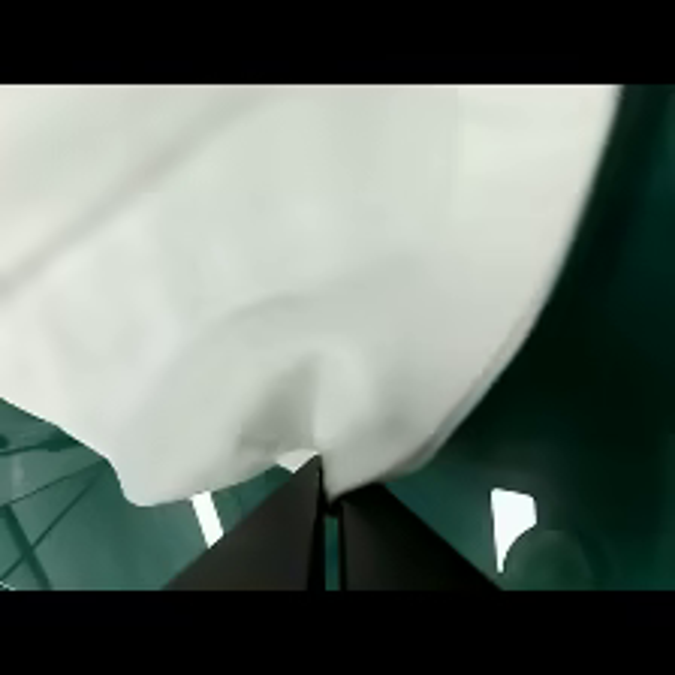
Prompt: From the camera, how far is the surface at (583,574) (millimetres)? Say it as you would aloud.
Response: One hundred fifty-four millimetres

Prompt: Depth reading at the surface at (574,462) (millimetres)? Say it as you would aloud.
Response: One hundred forty-one millimetres

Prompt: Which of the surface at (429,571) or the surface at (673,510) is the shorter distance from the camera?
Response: The surface at (429,571)

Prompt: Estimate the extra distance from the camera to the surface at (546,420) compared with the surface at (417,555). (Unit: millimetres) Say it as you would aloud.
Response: Twenty-eight millimetres

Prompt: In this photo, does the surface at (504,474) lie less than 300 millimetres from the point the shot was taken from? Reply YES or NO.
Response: YES

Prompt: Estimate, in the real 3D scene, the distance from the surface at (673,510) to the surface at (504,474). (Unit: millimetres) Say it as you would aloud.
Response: Thirty-three millimetres

